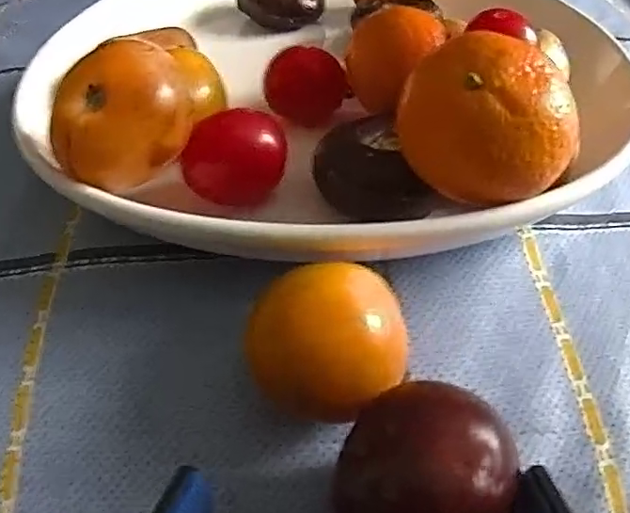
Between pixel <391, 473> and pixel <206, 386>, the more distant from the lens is pixel <206, 386>.
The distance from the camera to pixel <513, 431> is 13.8 cm.
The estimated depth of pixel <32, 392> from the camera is 15.2 cm.
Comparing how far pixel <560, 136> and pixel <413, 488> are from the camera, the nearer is pixel <413, 488>.
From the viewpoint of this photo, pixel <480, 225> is 14.1 cm away.
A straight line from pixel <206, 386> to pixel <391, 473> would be 6.7 cm long.
